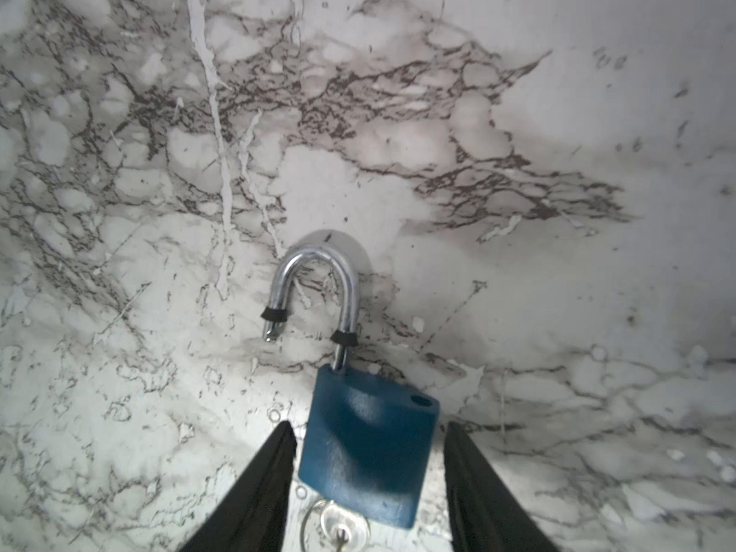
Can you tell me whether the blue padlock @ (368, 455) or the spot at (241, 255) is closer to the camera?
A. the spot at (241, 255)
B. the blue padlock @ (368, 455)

B.

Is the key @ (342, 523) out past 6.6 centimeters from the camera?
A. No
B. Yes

B.

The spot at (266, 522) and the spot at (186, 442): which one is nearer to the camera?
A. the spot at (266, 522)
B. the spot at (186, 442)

A.

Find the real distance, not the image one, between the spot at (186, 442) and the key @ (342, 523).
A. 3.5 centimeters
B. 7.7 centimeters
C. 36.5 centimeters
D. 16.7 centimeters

B.

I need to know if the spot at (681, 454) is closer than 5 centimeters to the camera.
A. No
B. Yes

A.

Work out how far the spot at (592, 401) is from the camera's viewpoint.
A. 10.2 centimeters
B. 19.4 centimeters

A.

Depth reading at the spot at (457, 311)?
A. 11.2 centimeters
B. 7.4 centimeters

A.

